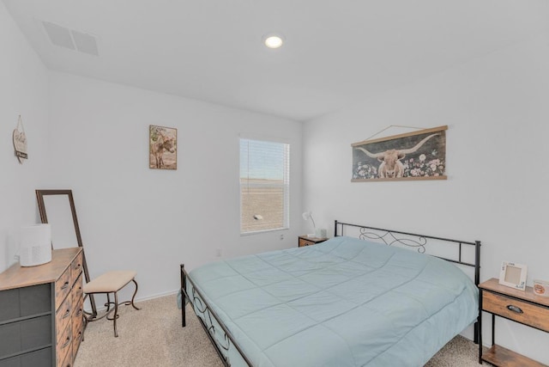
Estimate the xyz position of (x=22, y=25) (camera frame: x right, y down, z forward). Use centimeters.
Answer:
(-201, -126, 193)

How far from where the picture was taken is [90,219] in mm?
2855

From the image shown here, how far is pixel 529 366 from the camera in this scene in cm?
192

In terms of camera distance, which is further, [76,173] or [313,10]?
[76,173]

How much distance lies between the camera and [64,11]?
1.79m

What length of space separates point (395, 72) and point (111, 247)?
389 cm

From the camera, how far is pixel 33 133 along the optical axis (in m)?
2.30

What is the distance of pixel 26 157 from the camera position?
2.09 m

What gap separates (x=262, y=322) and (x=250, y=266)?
3.42ft

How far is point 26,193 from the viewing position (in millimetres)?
2152

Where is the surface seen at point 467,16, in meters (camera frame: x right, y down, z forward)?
(1.44, -1.24, 1.80)

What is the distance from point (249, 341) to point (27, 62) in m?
2.93

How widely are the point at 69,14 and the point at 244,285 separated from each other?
251 cm

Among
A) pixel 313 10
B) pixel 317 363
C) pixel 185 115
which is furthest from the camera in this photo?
pixel 185 115

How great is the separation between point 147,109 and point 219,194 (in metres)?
1.51

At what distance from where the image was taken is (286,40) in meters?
2.11

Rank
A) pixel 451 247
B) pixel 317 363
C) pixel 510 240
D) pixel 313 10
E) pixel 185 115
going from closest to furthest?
pixel 317 363, pixel 313 10, pixel 510 240, pixel 451 247, pixel 185 115

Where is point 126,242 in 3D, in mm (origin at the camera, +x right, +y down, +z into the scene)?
(-1867, 747, 3047)

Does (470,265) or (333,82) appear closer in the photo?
(470,265)

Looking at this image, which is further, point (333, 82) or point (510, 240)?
point (333, 82)

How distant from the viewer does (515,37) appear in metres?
2.05

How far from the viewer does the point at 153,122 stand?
3.22 metres

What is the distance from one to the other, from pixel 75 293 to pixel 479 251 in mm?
3683
